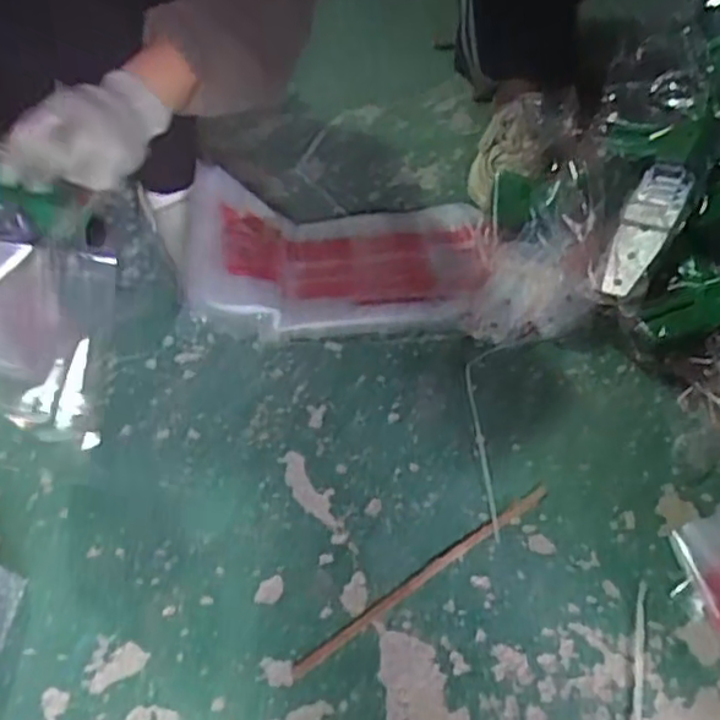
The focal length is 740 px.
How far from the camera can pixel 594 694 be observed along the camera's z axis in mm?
561

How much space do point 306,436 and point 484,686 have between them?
0.929ft

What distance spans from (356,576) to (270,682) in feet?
0.362

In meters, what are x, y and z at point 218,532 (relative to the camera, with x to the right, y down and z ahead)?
(-0.127, 0.154, 0.660)

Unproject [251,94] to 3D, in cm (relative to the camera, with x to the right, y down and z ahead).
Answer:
(-11.2, -27.5, 76.2)

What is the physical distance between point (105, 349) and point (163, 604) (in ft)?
1.018

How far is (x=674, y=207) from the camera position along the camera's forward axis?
78.9 cm

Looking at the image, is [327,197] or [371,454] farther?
[327,197]

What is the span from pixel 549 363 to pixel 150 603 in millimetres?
470

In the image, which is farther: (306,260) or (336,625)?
(306,260)

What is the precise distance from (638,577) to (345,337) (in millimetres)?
385

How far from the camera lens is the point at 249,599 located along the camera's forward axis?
2.006ft

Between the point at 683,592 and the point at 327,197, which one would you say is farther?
the point at 327,197

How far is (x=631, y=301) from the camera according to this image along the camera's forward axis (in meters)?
0.783

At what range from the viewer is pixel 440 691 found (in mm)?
561

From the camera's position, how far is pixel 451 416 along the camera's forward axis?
0.746 m

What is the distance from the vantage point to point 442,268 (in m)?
0.890

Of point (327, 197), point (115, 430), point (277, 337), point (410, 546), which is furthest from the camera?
point (327, 197)

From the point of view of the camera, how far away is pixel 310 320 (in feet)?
2.709

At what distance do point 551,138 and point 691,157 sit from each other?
16.4cm

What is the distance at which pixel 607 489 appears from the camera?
2.266ft

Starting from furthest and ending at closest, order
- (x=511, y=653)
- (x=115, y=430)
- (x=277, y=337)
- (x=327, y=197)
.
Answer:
(x=327, y=197) → (x=277, y=337) → (x=115, y=430) → (x=511, y=653)

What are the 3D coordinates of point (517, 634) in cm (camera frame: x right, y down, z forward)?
(12.6, 22.1, 59.0)
